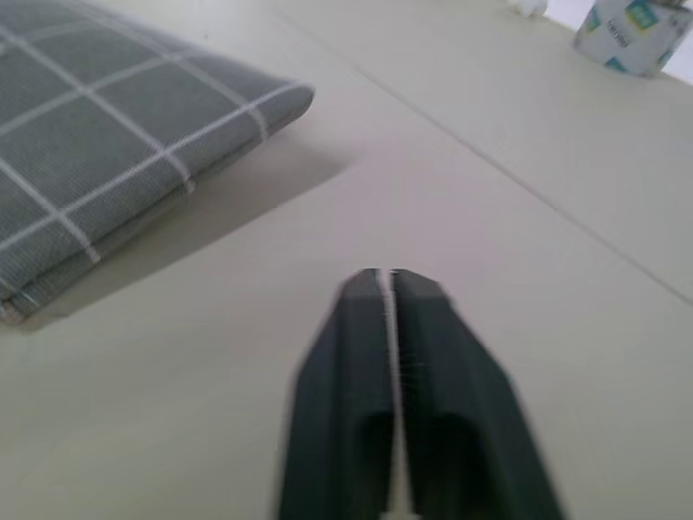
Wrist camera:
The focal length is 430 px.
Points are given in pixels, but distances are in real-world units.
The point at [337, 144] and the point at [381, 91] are 8.2 centimeters apart.
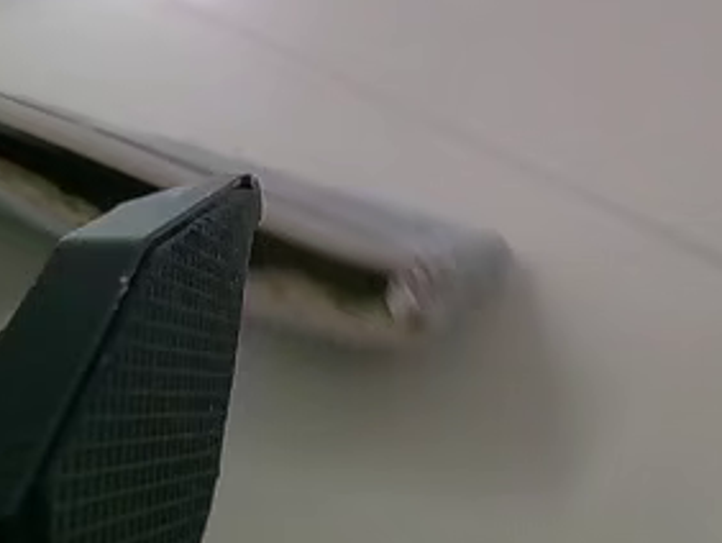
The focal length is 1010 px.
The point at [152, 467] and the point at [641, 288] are 25.4 centimeters apart.
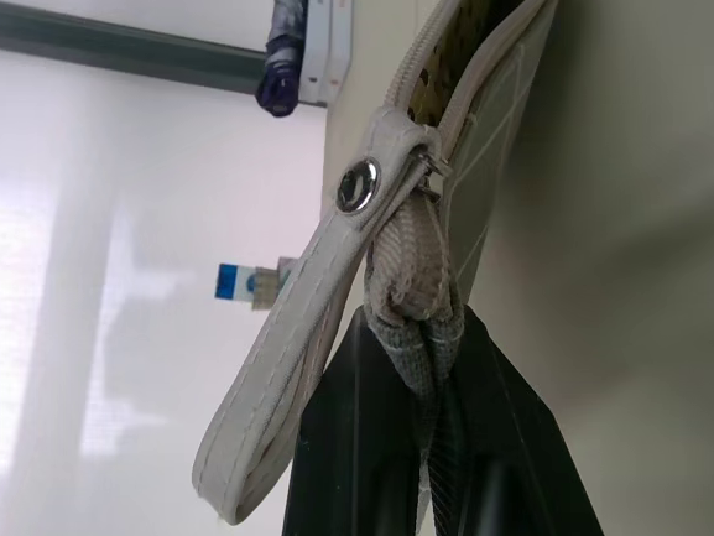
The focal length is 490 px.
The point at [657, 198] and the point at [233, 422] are 10.8 centimeters apart.
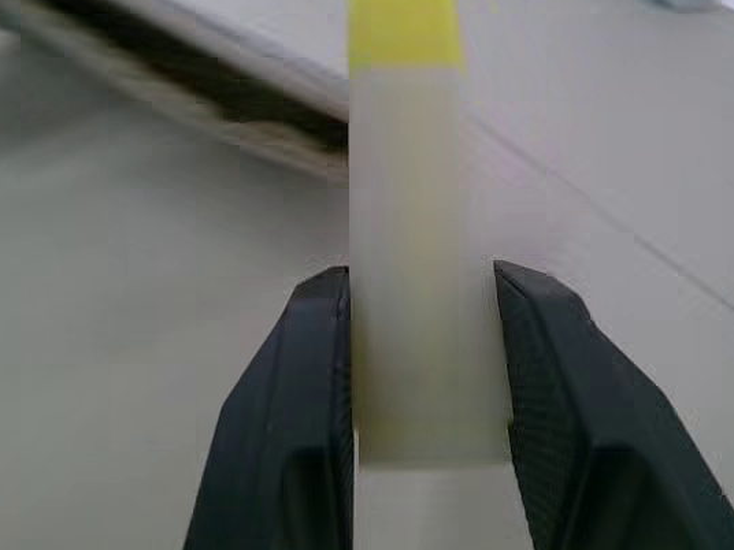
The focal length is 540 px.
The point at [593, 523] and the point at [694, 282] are 21.2 centimeters apart.
